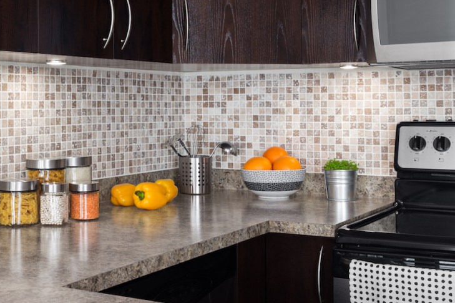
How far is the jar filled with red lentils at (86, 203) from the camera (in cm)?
235.0
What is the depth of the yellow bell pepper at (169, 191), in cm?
278.1
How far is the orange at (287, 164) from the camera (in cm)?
284.6
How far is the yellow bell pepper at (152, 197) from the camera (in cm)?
258.2
